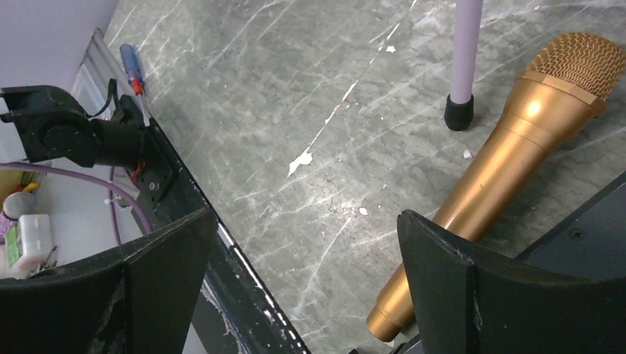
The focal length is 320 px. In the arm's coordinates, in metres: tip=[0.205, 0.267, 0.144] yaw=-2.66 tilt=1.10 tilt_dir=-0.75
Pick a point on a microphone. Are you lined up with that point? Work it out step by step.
Microphone: pixel (566, 84)
Going straight down, the gripper lands at: (404, 215)
Gap right in the image ≈ 0.109 m
Gap up in the image ≈ 0.070 m
Image right, in the arm's axes = (cos(yaw), sin(yaw)) = (cos(-2.66), sin(-2.66)) = (-0.886, -0.463)
Image up, in the arm's axes = (-sin(yaw), cos(yaw)) = (0.463, -0.886)
Move = gap right · image right + gap up · image up = 0.109 · (-0.886, -0.463) + 0.070 · (0.463, -0.886) = (-0.064, -0.112) m
Goal = tip + move = (0.205, 0.267) + (-0.064, -0.112) = (0.141, 0.155) m
Length of the move = √((-0.064)² + (-0.112)²) = 0.129 m
Lined up (within 0.02 m)? 0.129 ≥ 0.02, so no
